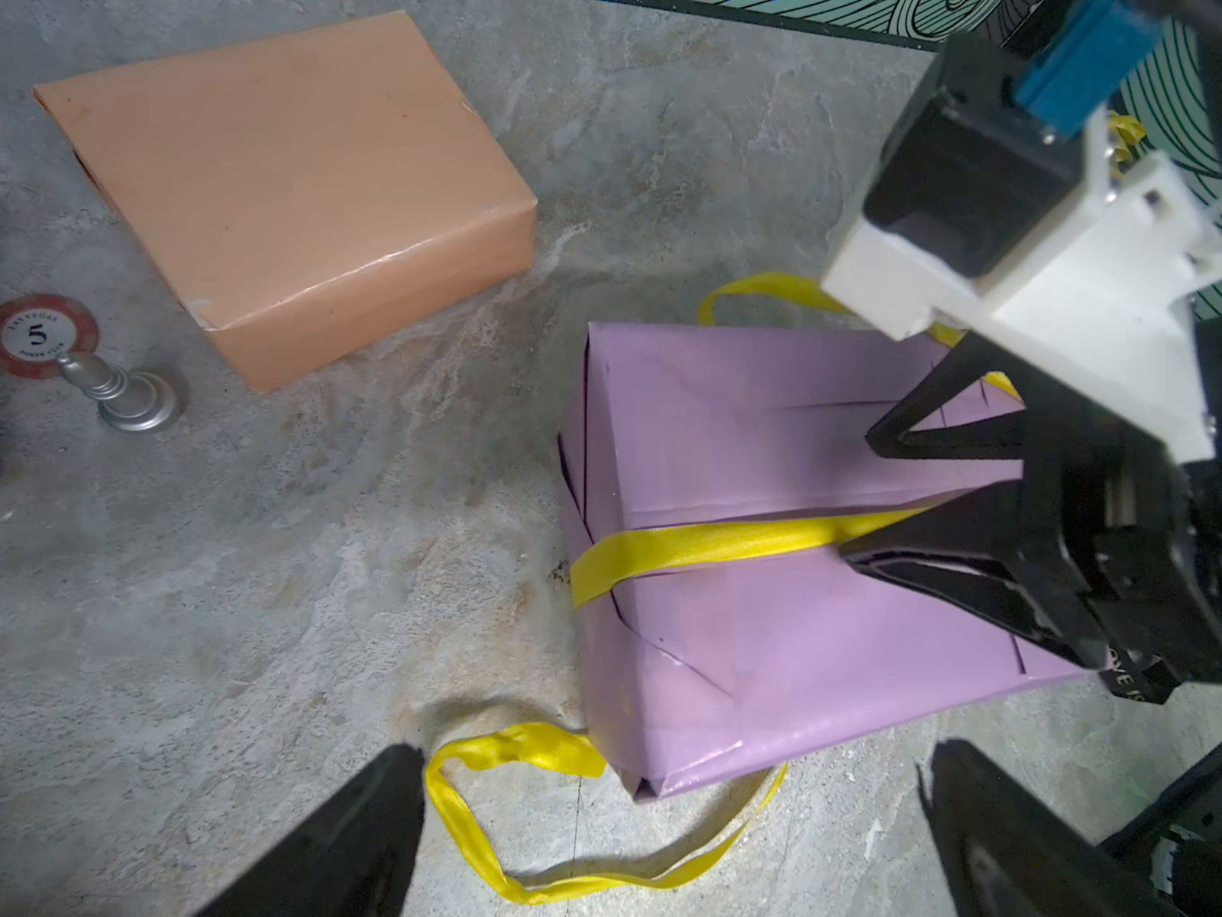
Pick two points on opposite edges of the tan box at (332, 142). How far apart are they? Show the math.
Real span ≈ 16.9 cm
Edges: (154, 263), (443, 68)
Span in the image = sqrt((443 - 154)^2 + (263 - 68)^2) = 349 px
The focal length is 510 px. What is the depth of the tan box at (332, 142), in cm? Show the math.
Depth = focal length * real span / span in the image = 510 * 16.9 / 349 = 24.7 cm
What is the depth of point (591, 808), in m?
0.276
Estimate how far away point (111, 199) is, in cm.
21.7
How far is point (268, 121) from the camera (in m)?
0.246
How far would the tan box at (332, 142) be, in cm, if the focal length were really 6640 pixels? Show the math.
Depth = focal length * real span / span in the image = 6640 * 16.9 / 349 = 321.5 cm
